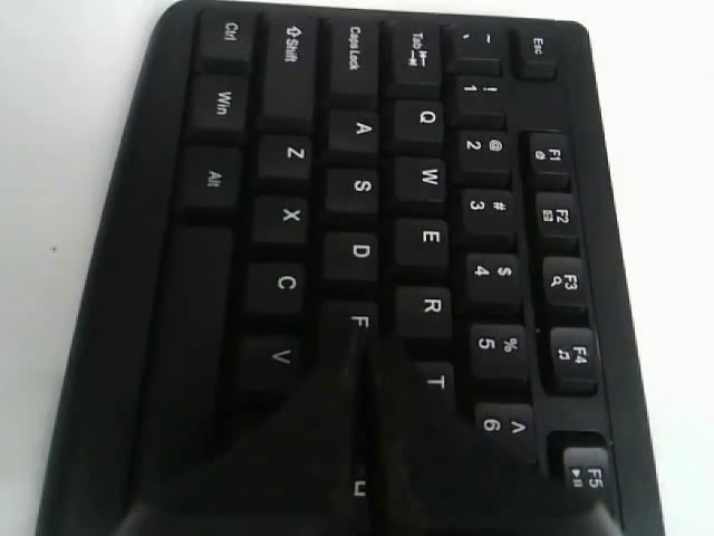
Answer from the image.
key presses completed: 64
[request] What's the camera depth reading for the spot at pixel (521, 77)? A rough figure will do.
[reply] 17 centimetres
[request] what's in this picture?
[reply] A black keyboard lies sideways on a white surface, with dark gripper fingers blocking part of the view at the bottom.
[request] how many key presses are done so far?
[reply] 64 key presses have been completed.
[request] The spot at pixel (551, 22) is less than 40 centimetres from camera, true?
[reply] Yes
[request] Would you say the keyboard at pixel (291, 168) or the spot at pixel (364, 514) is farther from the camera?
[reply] The keyboard at pixel (291, 168)
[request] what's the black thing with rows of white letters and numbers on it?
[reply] a computer keyboard
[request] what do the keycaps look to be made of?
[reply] black plastic
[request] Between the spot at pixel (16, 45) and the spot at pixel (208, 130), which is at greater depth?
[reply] The spot at pixel (16, 45)
